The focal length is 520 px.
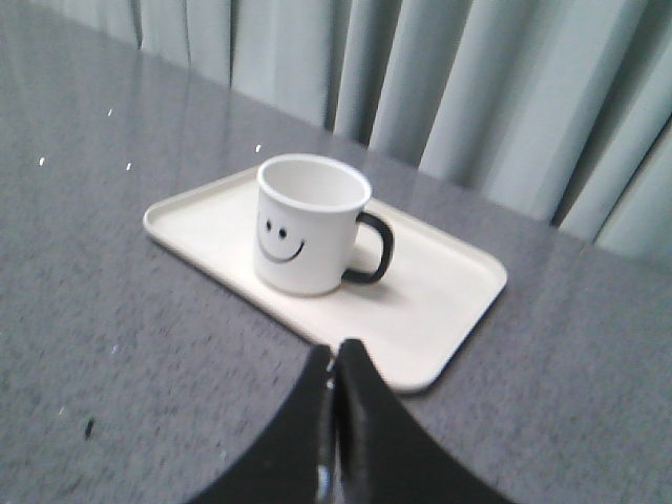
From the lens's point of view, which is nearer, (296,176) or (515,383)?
(515,383)

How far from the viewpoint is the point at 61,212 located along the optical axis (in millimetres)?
482

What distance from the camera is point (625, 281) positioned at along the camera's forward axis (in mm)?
551

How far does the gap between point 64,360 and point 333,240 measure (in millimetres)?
201

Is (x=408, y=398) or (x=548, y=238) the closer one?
(x=408, y=398)

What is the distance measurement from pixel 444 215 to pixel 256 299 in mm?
291

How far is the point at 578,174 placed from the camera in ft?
2.12

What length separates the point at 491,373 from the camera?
1.302 ft

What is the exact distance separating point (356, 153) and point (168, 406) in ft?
1.56

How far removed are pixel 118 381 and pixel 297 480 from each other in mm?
305

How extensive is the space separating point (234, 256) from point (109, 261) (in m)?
0.10

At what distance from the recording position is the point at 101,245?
45.0 cm

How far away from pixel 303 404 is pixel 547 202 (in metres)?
0.61

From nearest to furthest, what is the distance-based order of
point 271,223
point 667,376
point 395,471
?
point 395,471, point 271,223, point 667,376

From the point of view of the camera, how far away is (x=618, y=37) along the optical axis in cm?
53.0

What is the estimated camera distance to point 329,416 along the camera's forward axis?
0.275ft

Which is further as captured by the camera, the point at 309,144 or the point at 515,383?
the point at 309,144

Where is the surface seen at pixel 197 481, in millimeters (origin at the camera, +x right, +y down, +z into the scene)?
(-74, 133, 286)

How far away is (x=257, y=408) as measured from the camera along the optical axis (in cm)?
33.3

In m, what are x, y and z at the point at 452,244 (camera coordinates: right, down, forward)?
(0.123, 0.004, 0.533)

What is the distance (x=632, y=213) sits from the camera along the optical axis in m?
0.58

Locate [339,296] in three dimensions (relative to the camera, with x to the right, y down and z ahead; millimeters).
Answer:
(6, 48, 440)

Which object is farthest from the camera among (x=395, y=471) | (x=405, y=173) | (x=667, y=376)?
(x=405, y=173)
